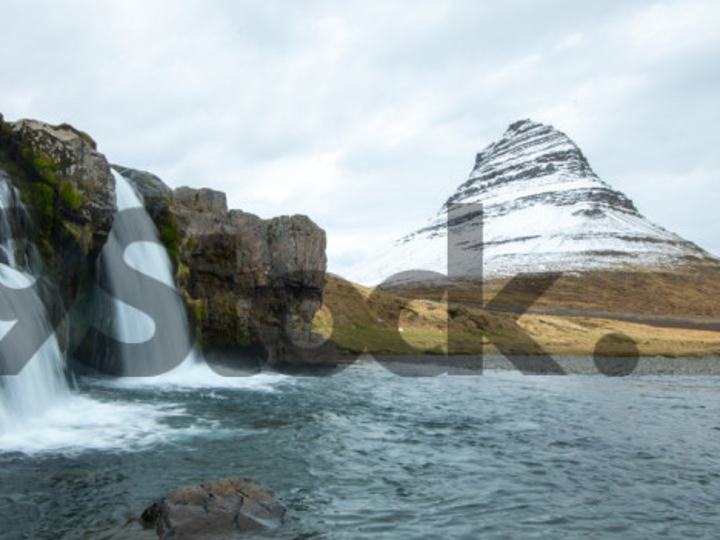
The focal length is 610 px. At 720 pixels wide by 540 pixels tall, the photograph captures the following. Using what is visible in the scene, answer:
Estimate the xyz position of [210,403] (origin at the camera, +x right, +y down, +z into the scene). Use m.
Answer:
(-6.08, 5.40, 23.83)

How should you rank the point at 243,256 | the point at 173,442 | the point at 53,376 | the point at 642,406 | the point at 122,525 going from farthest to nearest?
the point at 243,256, the point at 642,406, the point at 53,376, the point at 173,442, the point at 122,525

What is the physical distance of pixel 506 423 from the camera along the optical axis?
22.6 m

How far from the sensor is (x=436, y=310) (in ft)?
251

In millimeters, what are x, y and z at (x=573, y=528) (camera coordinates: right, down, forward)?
(3518, 4370, 10742)

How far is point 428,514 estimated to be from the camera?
10986 millimetres

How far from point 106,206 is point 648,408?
26.6 m

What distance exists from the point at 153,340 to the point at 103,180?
9.59 meters

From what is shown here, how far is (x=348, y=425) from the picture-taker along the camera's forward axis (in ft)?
68.2

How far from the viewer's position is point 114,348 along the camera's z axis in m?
31.0

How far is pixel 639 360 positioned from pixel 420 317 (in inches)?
881

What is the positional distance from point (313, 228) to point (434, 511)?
35.0 metres

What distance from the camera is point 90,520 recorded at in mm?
9570

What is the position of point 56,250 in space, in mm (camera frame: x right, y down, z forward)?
(-13640, -895, 25876)

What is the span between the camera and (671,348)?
264 feet

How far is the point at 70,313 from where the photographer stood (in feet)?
93.2

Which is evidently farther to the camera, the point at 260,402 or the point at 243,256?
the point at 243,256

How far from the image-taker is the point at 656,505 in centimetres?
1255

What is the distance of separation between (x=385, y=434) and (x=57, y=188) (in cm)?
1781

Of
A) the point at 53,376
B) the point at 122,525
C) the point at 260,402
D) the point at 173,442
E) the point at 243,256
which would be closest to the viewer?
the point at 122,525

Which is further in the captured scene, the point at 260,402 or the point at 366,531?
the point at 260,402

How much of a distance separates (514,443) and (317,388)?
1522 cm

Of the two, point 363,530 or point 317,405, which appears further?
point 317,405
